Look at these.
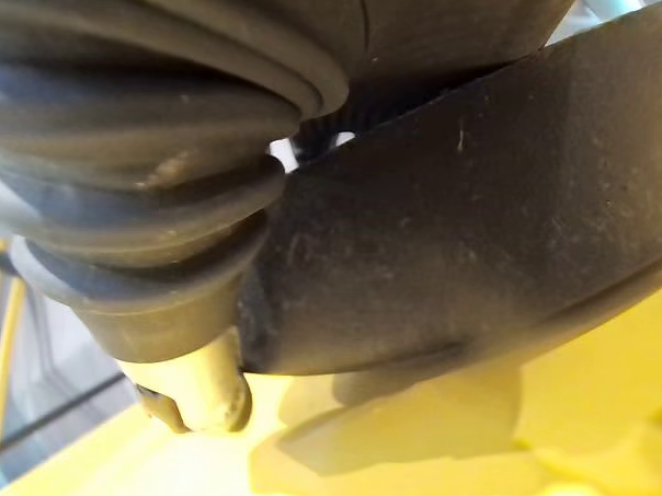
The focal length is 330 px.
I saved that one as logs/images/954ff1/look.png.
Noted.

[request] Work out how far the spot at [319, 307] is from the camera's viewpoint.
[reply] The spot at [319, 307] sits 8.5cm from the camera.
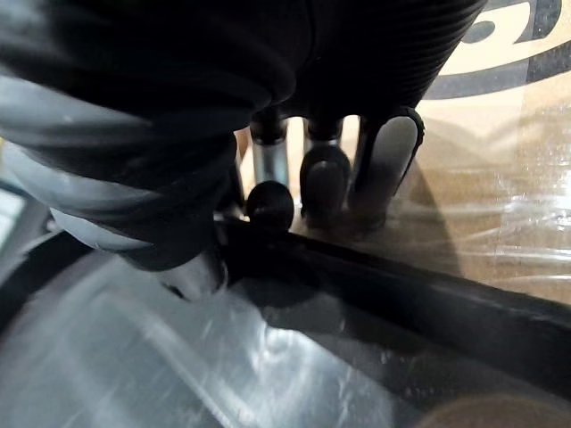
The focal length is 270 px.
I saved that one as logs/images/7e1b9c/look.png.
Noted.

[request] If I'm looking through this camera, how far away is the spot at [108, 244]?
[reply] Relative to the camera, the spot at [108, 244] sits at a depth of 6.8cm.
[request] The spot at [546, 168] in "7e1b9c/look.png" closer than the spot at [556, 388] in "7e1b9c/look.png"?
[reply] No.
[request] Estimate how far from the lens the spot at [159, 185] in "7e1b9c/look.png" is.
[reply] Measured from the camera, the spot at [159, 185] in "7e1b9c/look.png" is 6.1cm away.
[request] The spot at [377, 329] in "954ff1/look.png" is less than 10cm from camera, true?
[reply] Yes.
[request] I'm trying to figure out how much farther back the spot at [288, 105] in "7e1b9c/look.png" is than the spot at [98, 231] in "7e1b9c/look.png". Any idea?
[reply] The depth gap between the spot at [98, 231] in "7e1b9c/look.png" and the farther spot at [288, 105] in "7e1b9c/look.png" is 2.8cm.
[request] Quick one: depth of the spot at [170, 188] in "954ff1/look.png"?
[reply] From the lens, the spot at [170, 188] in "954ff1/look.png" is about 4.3cm away.
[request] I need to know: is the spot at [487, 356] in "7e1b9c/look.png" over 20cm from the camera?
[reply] No.
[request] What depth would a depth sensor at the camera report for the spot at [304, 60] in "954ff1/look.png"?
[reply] The spot at [304, 60] in "954ff1/look.png" has a depth from the camera of 4.7cm.
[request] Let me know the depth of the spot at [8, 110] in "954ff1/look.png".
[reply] The distance from the camera to the spot at [8, 110] in "954ff1/look.png" is 3.1cm.
